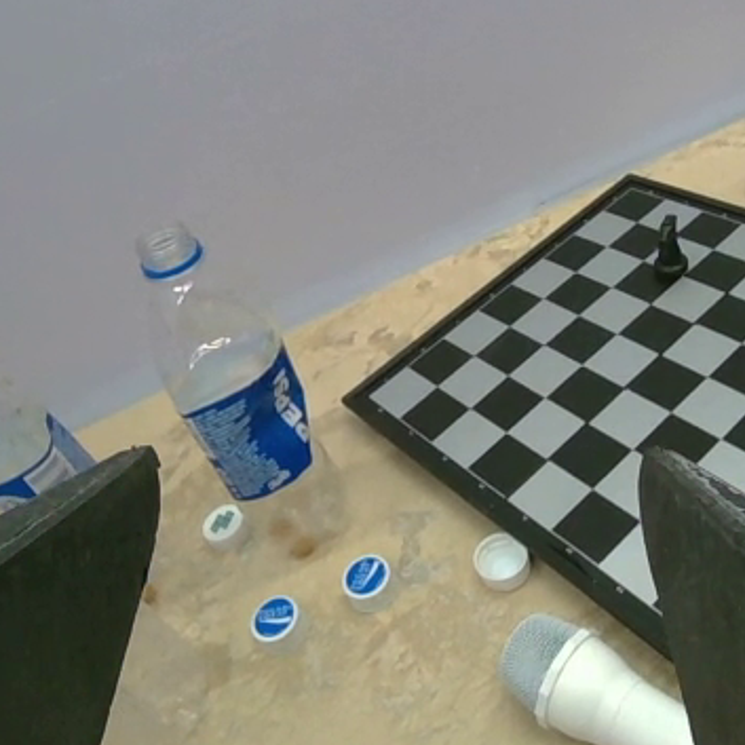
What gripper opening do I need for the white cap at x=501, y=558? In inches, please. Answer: about 1.2 in
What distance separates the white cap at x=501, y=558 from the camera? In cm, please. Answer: about 46.6 cm
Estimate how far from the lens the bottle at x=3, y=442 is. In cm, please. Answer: about 43.0 cm
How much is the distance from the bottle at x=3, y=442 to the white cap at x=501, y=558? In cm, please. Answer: about 27.6 cm
